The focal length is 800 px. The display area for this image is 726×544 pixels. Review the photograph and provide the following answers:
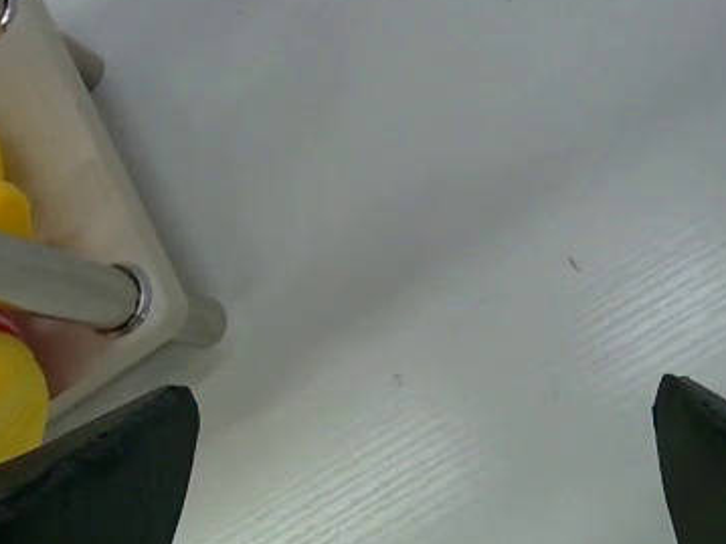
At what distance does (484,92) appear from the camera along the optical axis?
1.204 feet

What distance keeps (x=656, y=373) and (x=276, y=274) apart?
0.18 meters

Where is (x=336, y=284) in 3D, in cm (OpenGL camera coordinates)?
(-1.1, -0.6, -37.2)

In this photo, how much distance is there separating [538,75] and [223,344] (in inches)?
7.58

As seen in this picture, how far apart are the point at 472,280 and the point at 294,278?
0.280 feet

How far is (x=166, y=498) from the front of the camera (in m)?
0.14

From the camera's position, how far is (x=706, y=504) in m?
0.12

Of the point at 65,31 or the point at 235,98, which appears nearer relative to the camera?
the point at 235,98

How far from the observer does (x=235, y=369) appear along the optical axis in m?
0.38

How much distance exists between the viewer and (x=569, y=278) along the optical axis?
33.5cm

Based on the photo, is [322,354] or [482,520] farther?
[322,354]

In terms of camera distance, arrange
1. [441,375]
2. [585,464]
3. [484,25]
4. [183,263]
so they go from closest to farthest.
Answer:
[585,464] < [441,375] < [484,25] < [183,263]

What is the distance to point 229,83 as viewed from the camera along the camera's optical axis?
416 mm

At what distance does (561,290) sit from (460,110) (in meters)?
0.10

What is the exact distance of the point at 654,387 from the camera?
31.2cm

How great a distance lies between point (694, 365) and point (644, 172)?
0.09 m

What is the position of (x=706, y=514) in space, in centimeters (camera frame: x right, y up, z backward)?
(5.2, -3.7, -11.5)

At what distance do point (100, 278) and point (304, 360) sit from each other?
103 millimetres

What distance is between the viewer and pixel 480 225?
35.4 centimetres

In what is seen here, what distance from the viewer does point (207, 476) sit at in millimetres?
375

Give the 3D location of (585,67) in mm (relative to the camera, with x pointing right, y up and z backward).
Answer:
(100, 92, -353)

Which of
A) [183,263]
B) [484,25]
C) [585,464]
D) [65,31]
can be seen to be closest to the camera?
[585,464]

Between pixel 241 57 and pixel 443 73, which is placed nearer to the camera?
pixel 443 73
